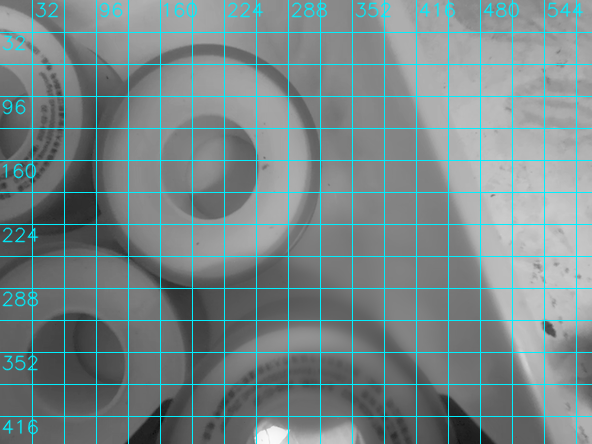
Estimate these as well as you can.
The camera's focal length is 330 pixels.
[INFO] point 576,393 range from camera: 12.7 centimeters
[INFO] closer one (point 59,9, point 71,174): Point 71,174
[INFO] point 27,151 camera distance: 10.1 centimeters
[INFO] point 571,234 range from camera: 12.6 centimeters
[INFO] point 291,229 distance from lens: 10.0 centimeters
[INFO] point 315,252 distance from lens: 12.5 centimeters
